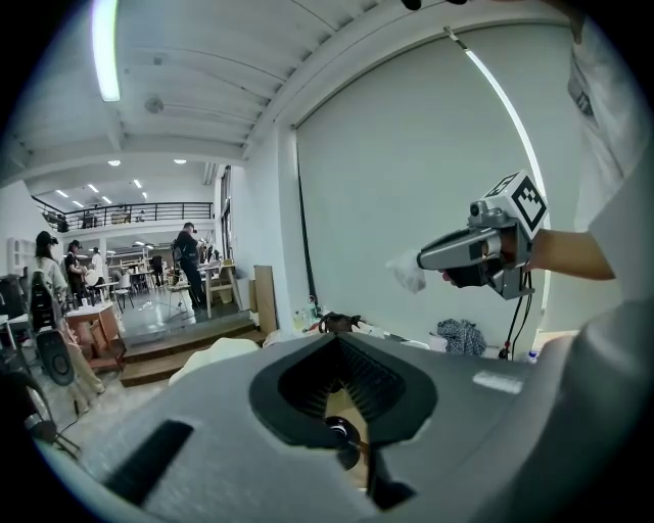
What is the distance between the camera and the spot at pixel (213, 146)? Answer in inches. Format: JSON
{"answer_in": 65.9}
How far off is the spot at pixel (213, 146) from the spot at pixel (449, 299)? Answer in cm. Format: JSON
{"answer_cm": 323.3}
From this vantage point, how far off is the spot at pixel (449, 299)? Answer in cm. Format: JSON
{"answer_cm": 70.7}
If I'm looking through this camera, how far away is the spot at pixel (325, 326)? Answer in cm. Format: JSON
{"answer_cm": 130.6}
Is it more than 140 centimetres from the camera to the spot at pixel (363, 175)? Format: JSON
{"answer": false}
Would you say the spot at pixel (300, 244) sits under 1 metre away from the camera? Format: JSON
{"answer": false}
